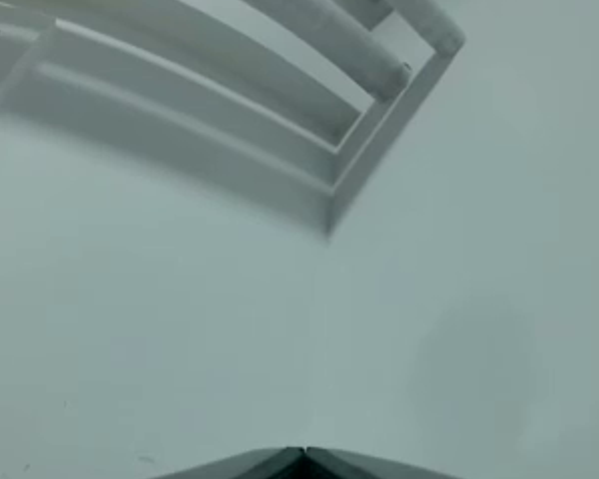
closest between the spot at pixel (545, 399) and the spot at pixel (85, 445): the spot at pixel (545, 399)
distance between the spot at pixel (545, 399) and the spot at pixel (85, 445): 30 inches
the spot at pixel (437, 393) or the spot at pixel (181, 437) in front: the spot at pixel (437, 393)
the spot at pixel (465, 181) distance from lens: 21 inches
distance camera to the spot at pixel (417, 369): 19 inches
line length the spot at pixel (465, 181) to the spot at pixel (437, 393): 15 inches
